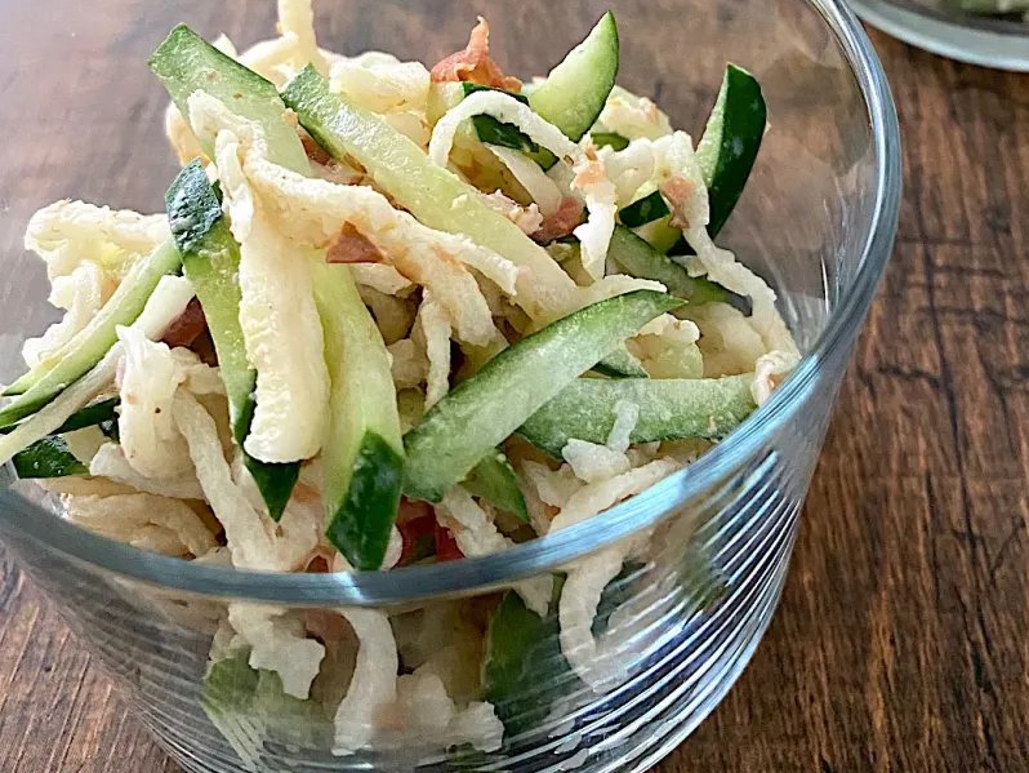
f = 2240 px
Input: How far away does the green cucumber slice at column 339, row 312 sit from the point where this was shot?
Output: Maybe 19.8 cm.
